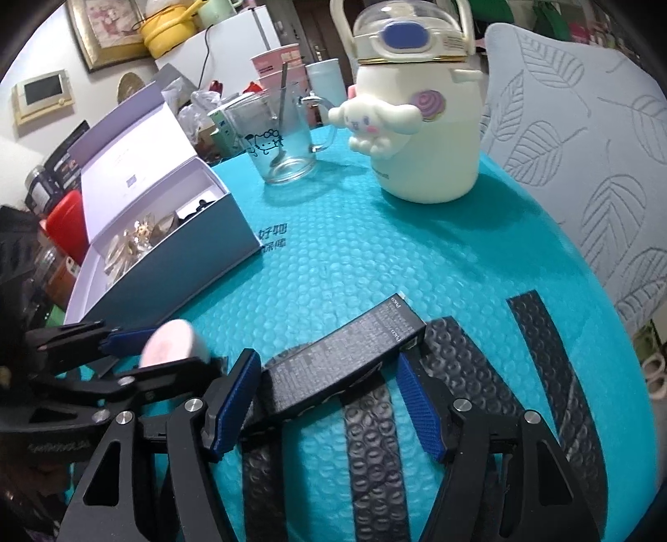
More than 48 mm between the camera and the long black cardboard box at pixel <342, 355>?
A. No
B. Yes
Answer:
B.
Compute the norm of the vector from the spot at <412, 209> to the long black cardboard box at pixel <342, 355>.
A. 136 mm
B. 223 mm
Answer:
A.
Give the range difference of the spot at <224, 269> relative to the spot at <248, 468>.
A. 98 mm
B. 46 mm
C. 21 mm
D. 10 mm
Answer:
A.
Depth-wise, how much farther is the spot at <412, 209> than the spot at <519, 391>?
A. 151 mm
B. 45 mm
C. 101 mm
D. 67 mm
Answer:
C.
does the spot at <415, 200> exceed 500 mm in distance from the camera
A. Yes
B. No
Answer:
B.
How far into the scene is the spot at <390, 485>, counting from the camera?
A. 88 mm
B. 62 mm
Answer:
A.
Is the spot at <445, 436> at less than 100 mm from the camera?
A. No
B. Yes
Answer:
B.
